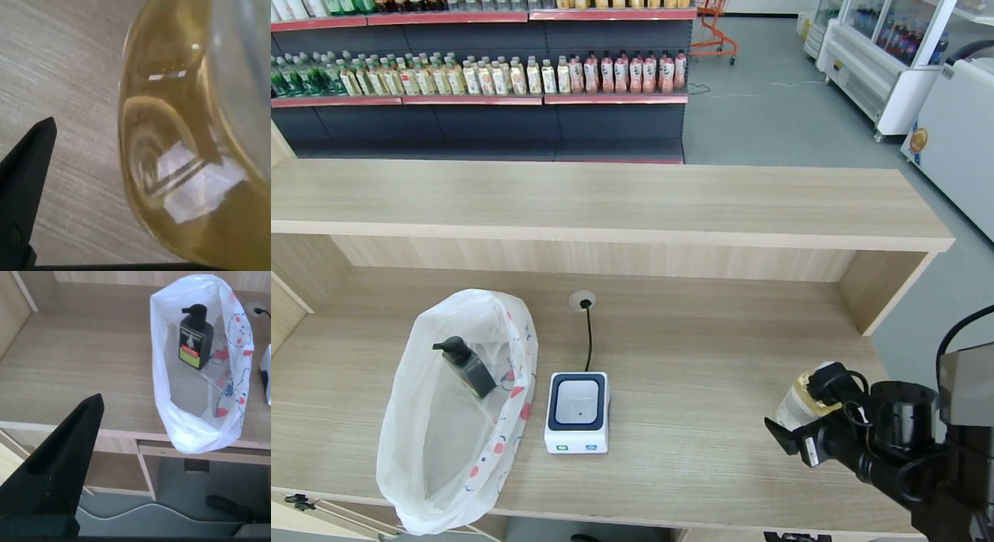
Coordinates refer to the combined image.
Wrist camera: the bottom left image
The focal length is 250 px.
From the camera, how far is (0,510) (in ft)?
0.249

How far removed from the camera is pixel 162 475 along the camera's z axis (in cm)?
106.9

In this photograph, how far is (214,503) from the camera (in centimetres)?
95.7

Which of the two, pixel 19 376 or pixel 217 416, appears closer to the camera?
pixel 217 416

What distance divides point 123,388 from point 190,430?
18.9 centimetres

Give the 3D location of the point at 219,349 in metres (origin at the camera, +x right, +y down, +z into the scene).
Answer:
(0.183, -0.125, 0.525)

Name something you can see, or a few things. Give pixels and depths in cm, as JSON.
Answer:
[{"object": "bag", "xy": [197, 422], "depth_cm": 34.2}]

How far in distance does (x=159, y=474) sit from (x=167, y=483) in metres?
0.054

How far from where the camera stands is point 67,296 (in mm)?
696

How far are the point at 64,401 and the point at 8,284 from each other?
307 mm

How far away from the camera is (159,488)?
1040 mm

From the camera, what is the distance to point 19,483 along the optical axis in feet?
0.274

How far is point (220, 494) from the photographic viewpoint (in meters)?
0.984

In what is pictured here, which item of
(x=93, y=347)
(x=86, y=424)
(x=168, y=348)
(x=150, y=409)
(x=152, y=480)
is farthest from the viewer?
(x=152, y=480)

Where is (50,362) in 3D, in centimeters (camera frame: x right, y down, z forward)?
(-17.7, -9.3, 56.2)

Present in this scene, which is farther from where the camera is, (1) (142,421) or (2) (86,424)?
(1) (142,421)

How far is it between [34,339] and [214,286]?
0.413 meters

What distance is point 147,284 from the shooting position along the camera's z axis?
2.245 feet
